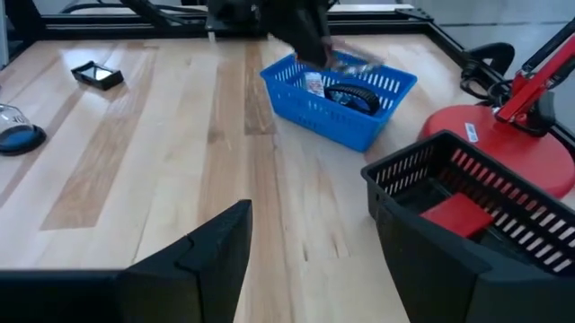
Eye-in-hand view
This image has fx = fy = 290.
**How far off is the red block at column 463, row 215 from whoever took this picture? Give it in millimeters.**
It's roughly 249 mm from the lens.

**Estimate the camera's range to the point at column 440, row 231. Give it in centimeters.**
The camera is 7.9 cm from the point at column 440, row 231.

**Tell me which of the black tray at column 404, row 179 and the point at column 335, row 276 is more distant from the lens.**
Looks like the black tray at column 404, row 179.

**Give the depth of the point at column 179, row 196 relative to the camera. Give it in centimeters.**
About 28.2 cm from the camera.

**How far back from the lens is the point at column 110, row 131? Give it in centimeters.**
Around 34.6 cm.

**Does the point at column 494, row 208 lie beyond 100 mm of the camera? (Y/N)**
Y

